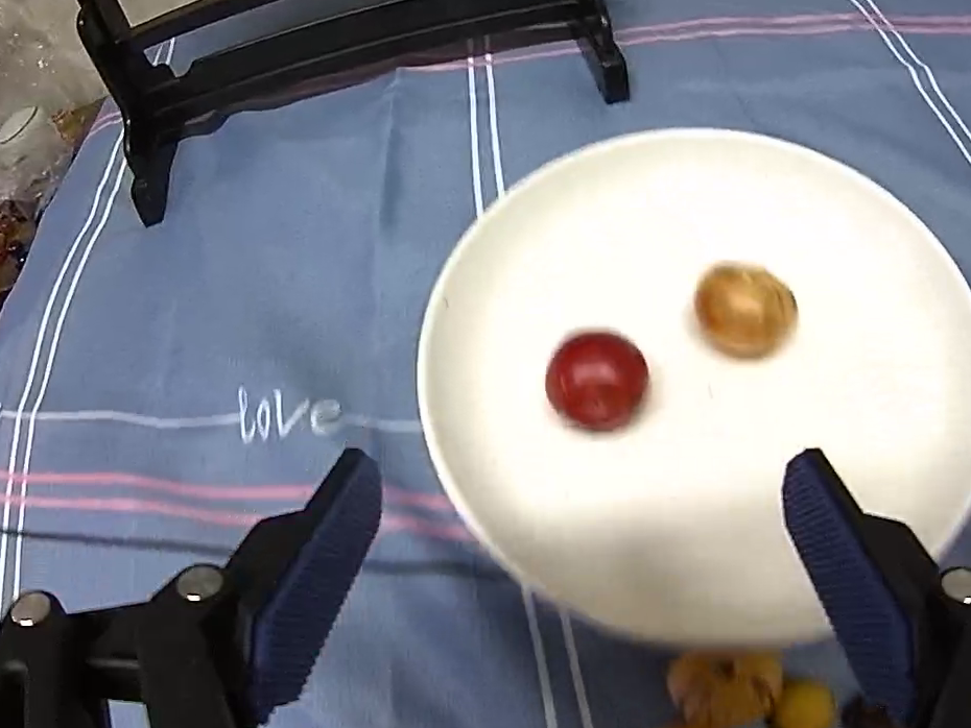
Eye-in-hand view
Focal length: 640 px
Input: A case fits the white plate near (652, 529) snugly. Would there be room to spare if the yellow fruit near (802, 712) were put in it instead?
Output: yes
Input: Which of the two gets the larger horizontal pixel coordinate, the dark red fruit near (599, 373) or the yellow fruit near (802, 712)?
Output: the yellow fruit
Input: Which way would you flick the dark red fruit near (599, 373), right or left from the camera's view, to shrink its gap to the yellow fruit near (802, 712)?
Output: right
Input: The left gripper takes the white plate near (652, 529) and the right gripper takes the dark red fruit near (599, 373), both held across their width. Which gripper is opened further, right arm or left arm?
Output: left arm
